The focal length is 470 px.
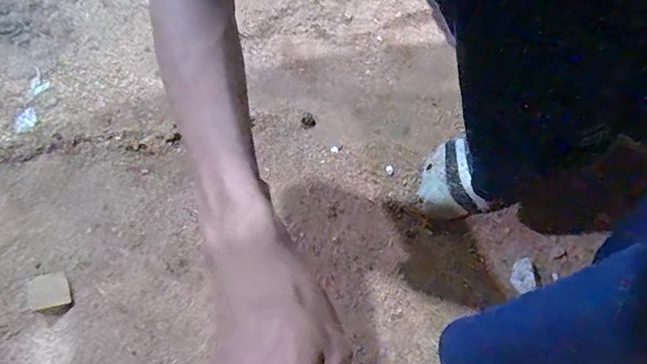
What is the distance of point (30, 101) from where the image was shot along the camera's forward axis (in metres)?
0.64

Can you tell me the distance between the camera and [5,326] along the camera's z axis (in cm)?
48.8

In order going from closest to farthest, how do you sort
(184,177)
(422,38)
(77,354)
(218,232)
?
(218,232) < (77,354) < (184,177) < (422,38)

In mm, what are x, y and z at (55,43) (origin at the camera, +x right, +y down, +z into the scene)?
(-407, -211, 709)

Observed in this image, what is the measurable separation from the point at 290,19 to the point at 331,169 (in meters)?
0.27

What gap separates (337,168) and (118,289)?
281mm

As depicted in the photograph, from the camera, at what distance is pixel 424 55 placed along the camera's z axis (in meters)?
0.65

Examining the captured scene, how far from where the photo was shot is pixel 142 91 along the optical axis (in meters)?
0.65

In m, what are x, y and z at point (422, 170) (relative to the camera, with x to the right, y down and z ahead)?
(0.118, -0.014, 0.555)

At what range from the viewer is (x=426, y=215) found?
1.734ft

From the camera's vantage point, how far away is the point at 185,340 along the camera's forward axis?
478mm

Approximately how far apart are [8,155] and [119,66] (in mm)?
189

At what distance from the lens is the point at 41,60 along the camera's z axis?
69.3cm

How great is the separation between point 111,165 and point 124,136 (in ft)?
0.15

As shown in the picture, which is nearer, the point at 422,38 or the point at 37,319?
the point at 37,319

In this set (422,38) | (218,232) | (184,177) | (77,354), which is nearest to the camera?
(218,232)

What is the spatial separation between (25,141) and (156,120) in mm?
168

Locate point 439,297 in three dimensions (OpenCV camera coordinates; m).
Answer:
(0.122, 0.121, 0.491)

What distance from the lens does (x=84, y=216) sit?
1.804ft

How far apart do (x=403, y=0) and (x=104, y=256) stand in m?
0.53

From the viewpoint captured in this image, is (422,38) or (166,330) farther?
(422,38)

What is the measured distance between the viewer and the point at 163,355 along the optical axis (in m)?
0.47

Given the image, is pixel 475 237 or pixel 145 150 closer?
pixel 475 237
